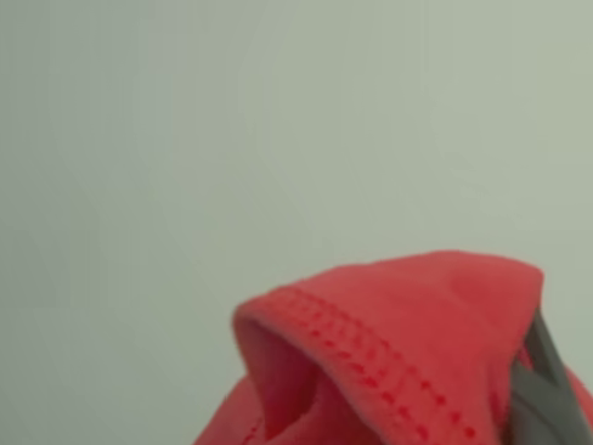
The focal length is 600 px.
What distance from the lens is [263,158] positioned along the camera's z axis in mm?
754

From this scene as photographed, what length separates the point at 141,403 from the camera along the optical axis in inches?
32.67

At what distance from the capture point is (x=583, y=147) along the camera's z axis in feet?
2.029

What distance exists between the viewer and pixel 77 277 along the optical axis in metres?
0.844

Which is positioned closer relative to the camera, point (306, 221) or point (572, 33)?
point (572, 33)

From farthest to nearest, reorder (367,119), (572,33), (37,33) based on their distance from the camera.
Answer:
1. (37,33)
2. (367,119)
3. (572,33)

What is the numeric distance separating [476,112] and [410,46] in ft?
0.331

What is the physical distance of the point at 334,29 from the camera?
71.1 cm

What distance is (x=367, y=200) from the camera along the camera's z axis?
28.07 inches

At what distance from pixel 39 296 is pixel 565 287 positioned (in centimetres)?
65.8

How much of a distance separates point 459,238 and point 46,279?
0.527 m

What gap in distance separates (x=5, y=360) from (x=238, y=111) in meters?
0.456

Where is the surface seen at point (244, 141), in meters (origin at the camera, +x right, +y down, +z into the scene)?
(-0.053, -0.092, 0.760)

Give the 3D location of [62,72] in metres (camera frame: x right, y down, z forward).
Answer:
(-0.261, -0.170, 0.826)

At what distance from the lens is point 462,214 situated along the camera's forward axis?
674 mm

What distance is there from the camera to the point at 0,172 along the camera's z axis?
86.7cm

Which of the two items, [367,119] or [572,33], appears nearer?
[572,33]

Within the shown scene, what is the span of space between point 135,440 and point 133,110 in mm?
416

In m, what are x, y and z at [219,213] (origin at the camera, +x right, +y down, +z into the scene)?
(-0.086, -0.010, 0.779)

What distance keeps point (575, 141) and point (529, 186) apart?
68 millimetres

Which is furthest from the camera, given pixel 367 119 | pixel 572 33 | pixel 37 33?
pixel 37 33

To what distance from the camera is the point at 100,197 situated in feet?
2.714

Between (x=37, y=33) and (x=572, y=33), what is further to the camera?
(x=37, y=33)
